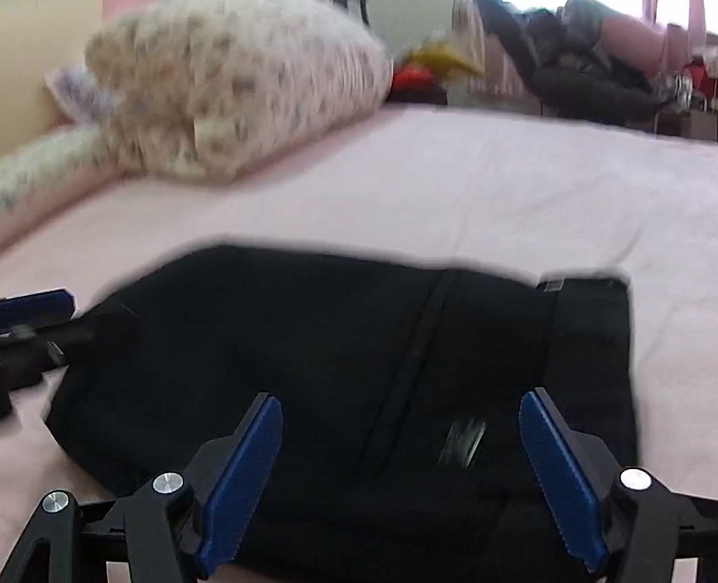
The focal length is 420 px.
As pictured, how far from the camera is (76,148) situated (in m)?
0.676

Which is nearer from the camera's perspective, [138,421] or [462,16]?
[138,421]

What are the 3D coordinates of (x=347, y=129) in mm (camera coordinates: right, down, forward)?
(-34, -382, 945)

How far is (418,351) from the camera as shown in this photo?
209mm

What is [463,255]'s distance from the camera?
41.2 cm

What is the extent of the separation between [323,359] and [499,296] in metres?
0.101

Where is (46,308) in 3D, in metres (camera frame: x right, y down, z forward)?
(-0.178, 0.010, 0.190)

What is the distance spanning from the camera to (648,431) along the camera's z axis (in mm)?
202

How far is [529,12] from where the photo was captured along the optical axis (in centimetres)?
117.0

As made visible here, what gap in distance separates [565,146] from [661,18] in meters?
1.697

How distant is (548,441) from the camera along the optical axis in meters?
0.089

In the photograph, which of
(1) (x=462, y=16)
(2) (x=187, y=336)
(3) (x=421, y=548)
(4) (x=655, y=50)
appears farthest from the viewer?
(1) (x=462, y=16)

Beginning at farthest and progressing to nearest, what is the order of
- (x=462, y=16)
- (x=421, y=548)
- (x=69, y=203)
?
(x=462, y=16), (x=69, y=203), (x=421, y=548)

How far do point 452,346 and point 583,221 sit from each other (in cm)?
35.2

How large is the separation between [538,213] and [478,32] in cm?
191.8

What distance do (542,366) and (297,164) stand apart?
2.090 ft

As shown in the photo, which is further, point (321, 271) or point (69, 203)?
point (69, 203)

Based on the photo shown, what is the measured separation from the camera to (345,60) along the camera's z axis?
82.0 cm

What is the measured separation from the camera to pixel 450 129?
880 mm

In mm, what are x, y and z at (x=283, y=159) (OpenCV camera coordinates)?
(-144, -245, 755)

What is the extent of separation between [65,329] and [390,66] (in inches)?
44.35

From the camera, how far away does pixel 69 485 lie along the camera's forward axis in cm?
19.5

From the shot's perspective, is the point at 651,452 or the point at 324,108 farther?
the point at 324,108
